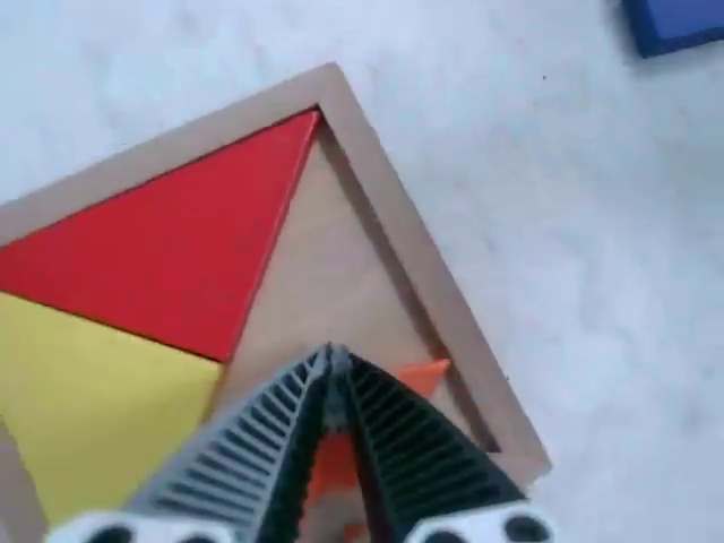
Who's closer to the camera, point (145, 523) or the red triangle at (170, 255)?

point (145, 523)

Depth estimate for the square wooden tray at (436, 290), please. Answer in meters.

0.133

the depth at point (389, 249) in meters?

0.132

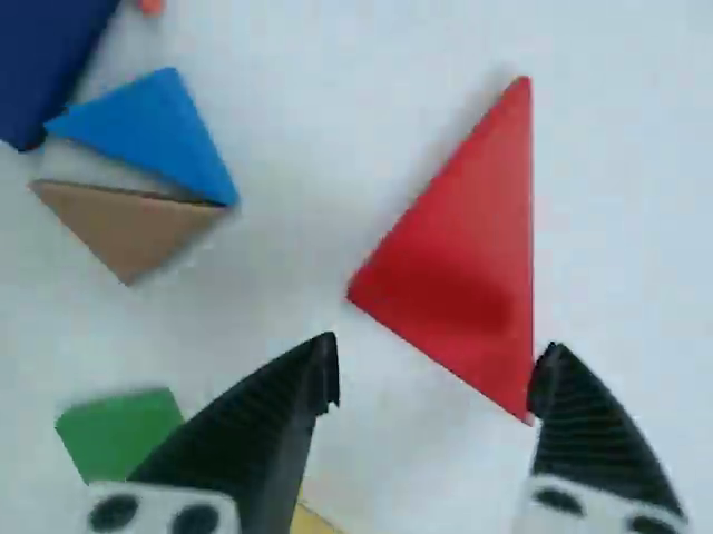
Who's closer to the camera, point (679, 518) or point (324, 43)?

point (679, 518)

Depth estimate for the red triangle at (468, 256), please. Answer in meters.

0.137

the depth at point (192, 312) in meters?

0.147

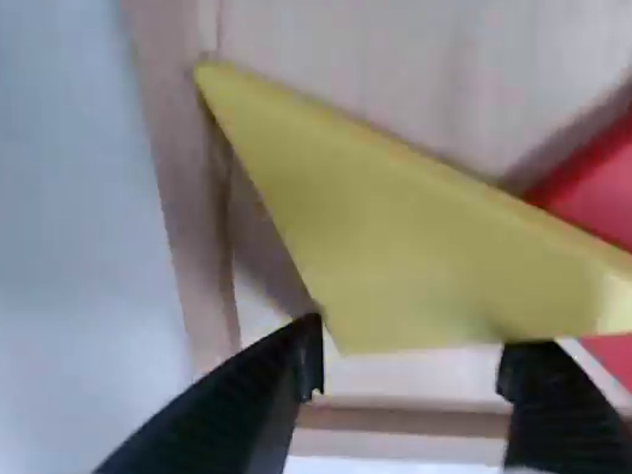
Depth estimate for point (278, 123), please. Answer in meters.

0.110

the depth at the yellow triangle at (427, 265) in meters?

0.121

